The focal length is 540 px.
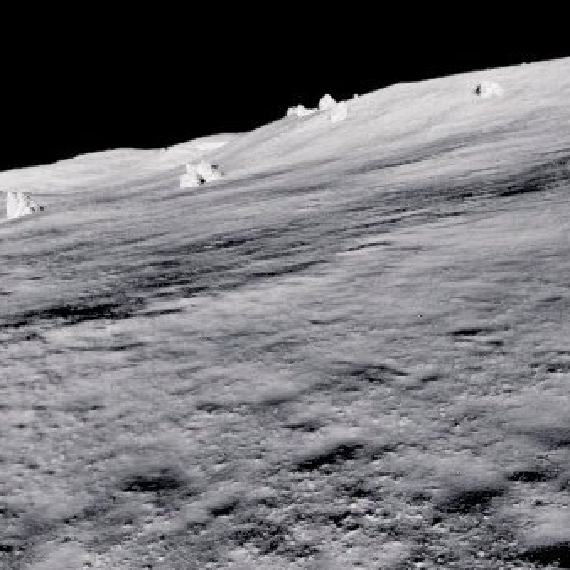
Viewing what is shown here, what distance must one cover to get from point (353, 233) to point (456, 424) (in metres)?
16.0

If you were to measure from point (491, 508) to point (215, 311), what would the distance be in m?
11.1

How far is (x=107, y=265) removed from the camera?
29154mm

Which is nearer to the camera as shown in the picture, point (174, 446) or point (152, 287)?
point (174, 446)

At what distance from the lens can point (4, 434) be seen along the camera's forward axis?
1093 cm

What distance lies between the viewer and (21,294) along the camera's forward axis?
85.4 feet

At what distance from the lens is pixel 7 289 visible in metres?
28.3

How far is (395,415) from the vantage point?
8.48 metres

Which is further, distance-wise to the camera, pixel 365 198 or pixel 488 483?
pixel 365 198

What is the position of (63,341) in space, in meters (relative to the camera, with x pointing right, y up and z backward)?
(-6.65, -1.64, -16.52)

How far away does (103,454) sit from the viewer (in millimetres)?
9301

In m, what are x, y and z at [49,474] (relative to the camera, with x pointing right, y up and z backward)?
(-3.78, -3.02, -9.04)

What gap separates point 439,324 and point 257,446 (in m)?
5.06

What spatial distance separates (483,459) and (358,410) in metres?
2.28

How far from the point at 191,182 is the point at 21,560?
6868 centimetres

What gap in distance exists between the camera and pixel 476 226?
1960cm

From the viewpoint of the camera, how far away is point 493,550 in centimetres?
566

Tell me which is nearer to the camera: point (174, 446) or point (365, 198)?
point (174, 446)

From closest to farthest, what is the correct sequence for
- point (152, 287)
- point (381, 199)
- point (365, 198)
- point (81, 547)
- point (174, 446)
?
1. point (81, 547)
2. point (174, 446)
3. point (152, 287)
4. point (381, 199)
5. point (365, 198)

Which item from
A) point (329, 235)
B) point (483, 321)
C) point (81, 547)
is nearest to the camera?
point (81, 547)

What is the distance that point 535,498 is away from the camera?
620 centimetres

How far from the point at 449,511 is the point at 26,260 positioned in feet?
126

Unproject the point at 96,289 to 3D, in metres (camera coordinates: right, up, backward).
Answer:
(-8.04, -0.10, -23.34)
